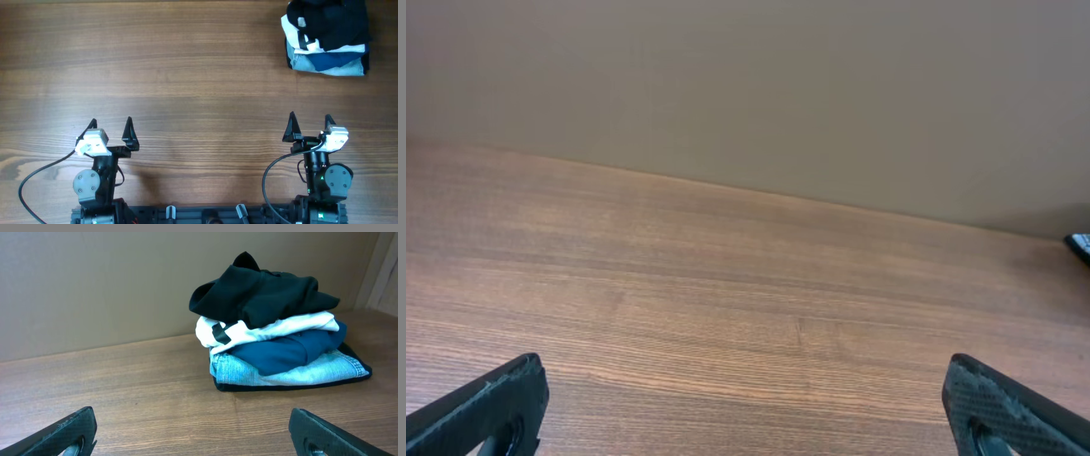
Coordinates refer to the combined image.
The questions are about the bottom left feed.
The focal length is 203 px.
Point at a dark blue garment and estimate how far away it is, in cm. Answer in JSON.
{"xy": [292, 350], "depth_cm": 32.0}
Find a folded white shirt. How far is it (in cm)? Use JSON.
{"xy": [267, 328], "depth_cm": 33.6}
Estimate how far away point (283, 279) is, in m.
0.338
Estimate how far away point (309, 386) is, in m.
0.353
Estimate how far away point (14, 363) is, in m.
0.628
